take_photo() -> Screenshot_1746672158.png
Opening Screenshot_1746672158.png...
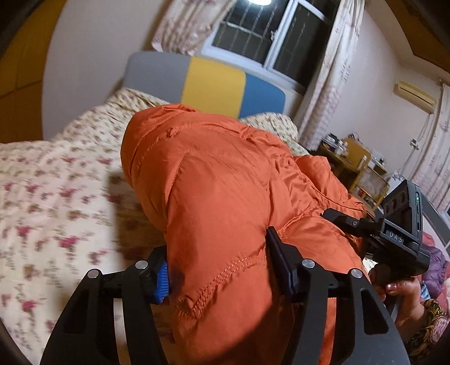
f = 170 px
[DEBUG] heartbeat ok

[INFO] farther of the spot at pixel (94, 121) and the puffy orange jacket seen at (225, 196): The spot at pixel (94, 121).
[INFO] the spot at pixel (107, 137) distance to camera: 49.6 centimeters.
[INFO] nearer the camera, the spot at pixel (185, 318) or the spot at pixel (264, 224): The spot at pixel (185, 318).
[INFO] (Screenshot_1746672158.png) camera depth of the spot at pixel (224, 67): 93.3 centimeters.
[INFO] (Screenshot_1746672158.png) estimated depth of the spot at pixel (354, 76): 128.3 centimeters.
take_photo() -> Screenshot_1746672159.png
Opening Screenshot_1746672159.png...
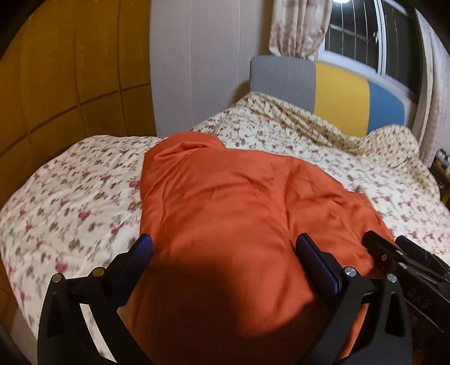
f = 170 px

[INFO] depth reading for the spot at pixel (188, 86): 126.8 centimeters.
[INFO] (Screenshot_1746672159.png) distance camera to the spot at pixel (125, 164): 36.8 centimeters.
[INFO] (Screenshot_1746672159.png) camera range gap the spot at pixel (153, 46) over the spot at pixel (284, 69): 29.5 centimeters.
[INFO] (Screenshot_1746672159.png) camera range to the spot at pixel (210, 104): 132.3 centimeters.
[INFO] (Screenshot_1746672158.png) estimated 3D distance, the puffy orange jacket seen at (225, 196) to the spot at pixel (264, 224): 3.3 centimeters.
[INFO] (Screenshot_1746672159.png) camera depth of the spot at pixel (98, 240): 19.9 centimeters.
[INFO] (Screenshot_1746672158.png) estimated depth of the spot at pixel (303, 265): 7.1 centimeters.
